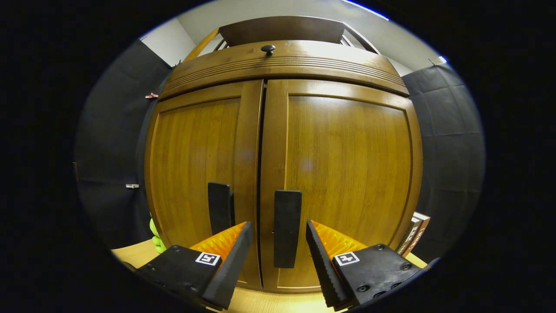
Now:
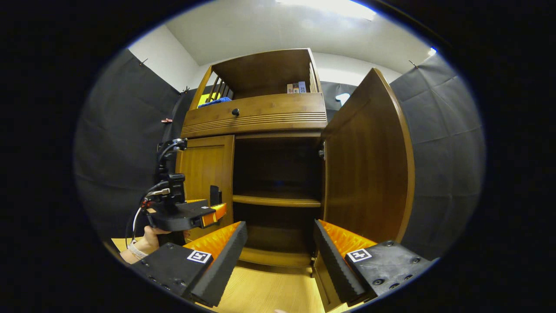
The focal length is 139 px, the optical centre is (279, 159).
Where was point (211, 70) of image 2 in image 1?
[216, 32]
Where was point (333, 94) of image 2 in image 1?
hidden
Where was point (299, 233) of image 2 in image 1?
hidden
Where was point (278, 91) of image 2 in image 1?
hidden
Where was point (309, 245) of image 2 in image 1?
hidden
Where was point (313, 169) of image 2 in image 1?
hidden
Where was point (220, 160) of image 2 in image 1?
[229, 123]
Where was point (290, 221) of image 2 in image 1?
hidden
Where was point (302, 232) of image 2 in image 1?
hidden
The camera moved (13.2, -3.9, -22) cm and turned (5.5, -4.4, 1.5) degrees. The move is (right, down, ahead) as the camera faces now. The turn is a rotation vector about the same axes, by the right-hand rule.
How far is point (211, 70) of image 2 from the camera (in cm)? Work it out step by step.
Same point in image 1: (216, 32)
Lens distortion: too large to triangulate
Estimated depth: about 62.4 cm
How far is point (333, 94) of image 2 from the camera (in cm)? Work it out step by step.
Same point in image 1: hidden, so can't triangulate
Estimated depth: about 100.0 cm
